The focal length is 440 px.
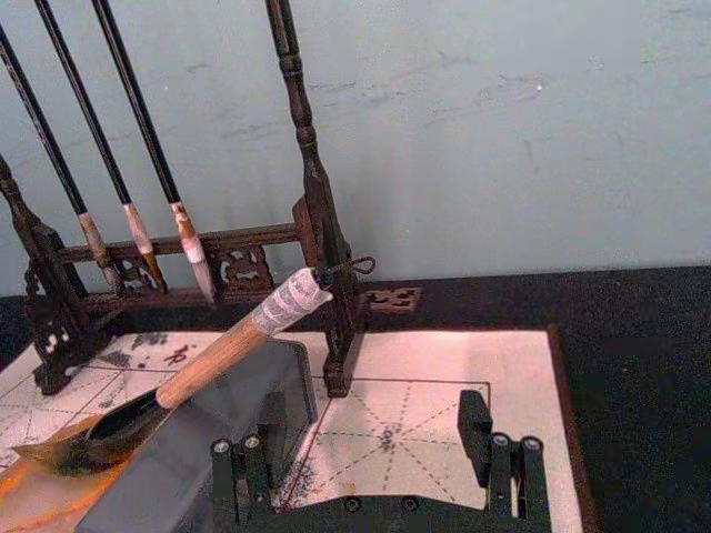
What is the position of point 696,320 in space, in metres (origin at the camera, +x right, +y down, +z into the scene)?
(0.230, 0.036, 0.291)

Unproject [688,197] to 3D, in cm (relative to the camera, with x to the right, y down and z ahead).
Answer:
(25.5, -5.3, 33.0)

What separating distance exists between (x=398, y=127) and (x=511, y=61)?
0.317 feet

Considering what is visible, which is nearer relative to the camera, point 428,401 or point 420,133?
point 428,401

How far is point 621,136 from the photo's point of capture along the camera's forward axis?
323 millimetres

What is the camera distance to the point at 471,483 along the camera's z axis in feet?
0.716

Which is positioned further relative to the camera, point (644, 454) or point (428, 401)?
point (428, 401)

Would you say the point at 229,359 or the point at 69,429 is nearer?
the point at 229,359

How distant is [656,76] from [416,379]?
0.877ft

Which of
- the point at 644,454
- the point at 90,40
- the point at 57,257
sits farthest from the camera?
the point at 90,40

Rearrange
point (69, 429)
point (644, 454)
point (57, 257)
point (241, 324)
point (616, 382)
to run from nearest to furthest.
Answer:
1. point (241, 324)
2. point (644, 454)
3. point (616, 382)
4. point (69, 429)
5. point (57, 257)

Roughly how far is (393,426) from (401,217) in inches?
7.83

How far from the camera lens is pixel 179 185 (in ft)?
1.469

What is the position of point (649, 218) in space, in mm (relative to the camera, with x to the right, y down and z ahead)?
(235, -39, 343)

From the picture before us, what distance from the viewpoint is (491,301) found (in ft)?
1.178

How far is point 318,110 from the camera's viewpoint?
0.373m

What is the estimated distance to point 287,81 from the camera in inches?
9.98

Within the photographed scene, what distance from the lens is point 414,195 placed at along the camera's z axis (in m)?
0.386

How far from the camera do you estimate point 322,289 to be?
0.515 ft

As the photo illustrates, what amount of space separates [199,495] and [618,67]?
0.363 meters

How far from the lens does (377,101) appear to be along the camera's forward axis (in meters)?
0.357

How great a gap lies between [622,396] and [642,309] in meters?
0.091
